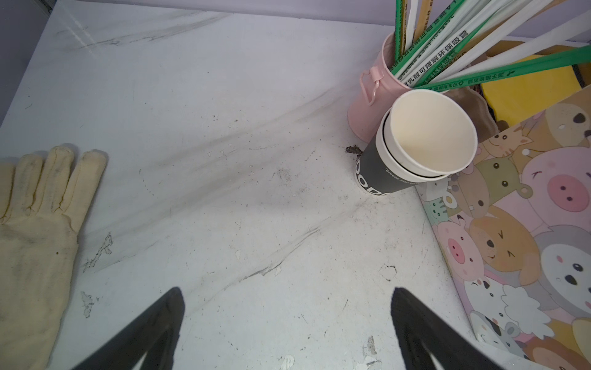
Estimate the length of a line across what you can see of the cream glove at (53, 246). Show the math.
Real size ~ 22.6 cm
Endpoints: (53, 148), (53, 345)
Size in pixels = 345 - 148 = 197 px
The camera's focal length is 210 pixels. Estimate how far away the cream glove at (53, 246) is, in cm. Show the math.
Depth = focal length * real size / size in pixels = 210 * 22.6 / 197 = 24.1 cm
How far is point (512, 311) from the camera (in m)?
0.210
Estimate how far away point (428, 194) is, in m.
0.290
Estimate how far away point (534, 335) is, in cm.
19.5
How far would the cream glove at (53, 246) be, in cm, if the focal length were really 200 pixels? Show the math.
Depth = focal length * real size / size in pixels = 200 * 22.6 / 197 = 22.9 cm
